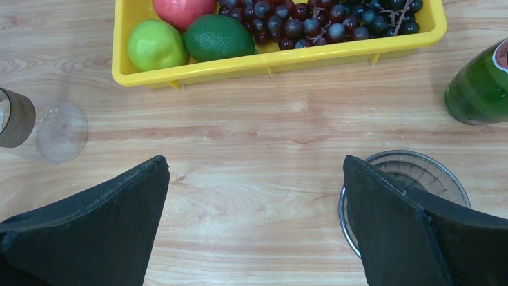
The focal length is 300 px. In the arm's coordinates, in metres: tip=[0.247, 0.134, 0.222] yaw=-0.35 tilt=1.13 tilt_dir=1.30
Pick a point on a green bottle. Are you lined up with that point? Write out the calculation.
Green bottle: at (499, 88)
Spot straight below the gripper: (283, 184)
Gap right in the picture ≈ 0.193 m
Gap up in the picture ≈ 0.073 m
Picture right, in the arm's axes = (cos(yaw), sin(yaw)) = (cos(-0.35), sin(-0.35)) = (0.939, -0.343)
Picture up, in the arm's axes = (-sin(yaw), cos(yaw)) = (0.343, 0.939)
Move = gap right * picture right + gap up * picture up = 0.193 * (0.939, -0.343) + 0.073 * (0.343, 0.939) = (0.206, 0.002) m
Goal = tip + move = (0.247, 0.134) + (0.206, 0.002) = (0.453, 0.136) m
Distance to move = sqrt(0.206^2 + 0.002^2) = 0.206 m
Lined up (within 0.02 m)? 0.206 >= 0.02, so no
